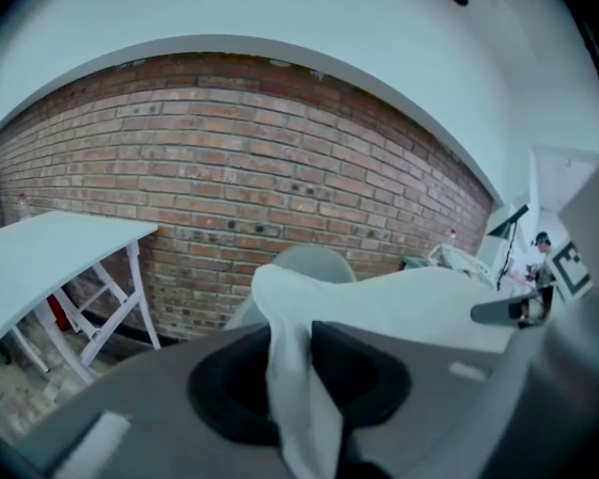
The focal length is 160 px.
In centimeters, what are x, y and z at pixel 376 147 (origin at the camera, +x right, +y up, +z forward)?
(33.1, 39.7, 61.0)

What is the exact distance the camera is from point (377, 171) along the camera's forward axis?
645 mm

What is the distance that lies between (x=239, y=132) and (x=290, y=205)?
0.325m

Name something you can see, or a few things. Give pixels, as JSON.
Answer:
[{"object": "fabric", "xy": [297, 393]}]

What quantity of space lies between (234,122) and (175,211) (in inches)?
15.43

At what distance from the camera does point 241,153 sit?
515 millimetres

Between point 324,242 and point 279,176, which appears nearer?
point 279,176

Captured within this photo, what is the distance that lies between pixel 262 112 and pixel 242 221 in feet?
1.333

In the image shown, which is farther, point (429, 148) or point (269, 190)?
point (429, 148)

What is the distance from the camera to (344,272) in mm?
532

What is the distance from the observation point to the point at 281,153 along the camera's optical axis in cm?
54.3

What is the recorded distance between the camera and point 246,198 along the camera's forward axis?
565 millimetres

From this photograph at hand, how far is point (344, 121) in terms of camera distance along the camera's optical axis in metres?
0.549

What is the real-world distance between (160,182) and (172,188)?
0.055 meters

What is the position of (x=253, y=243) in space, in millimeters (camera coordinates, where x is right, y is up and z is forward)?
(-181, -16, 620)

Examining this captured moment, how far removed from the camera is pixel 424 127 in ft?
1.886

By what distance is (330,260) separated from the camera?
1.736 ft

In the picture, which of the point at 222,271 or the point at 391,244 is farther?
the point at 391,244
